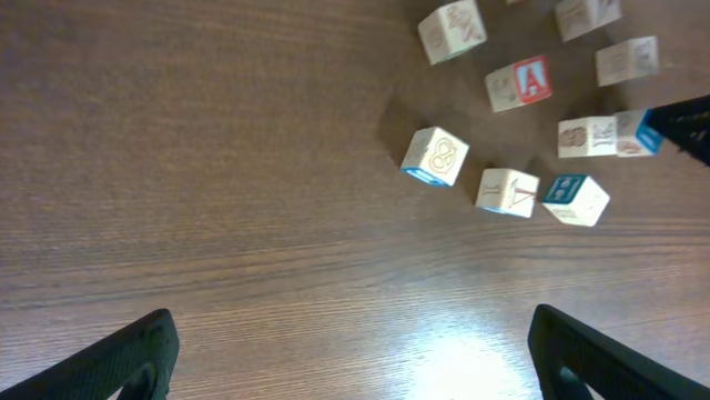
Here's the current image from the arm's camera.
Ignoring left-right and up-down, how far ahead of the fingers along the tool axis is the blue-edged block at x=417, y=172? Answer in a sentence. The approach-axis offset between the TCP and the blue-edged block at x=417, y=172 is 6.5 in.
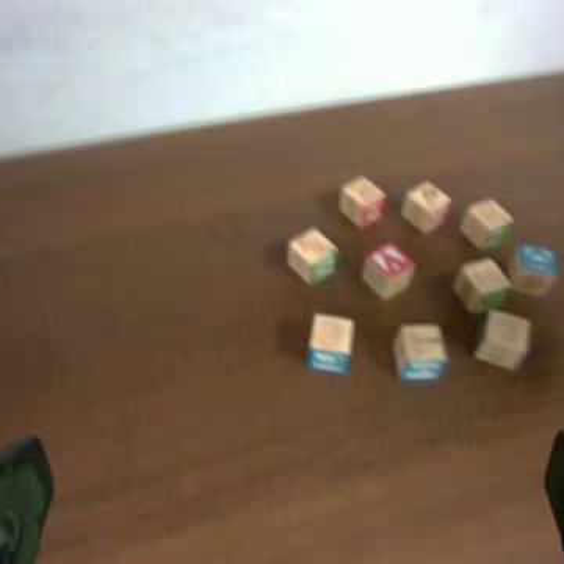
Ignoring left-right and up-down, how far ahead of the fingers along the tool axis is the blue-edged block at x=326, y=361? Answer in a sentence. The approach-axis offset between the TCP and the blue-edged block at x=326, y=361 is 9.8 in.
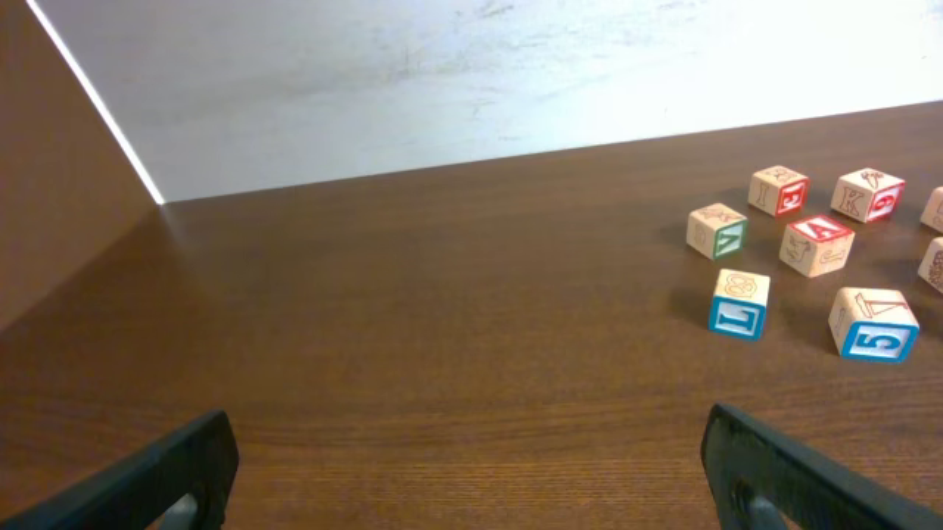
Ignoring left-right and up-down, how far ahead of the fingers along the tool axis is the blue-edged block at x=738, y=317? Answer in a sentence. The approach-axis offset between the TCP and the blue-edged block at x=738, y=317 is 7.4 in.
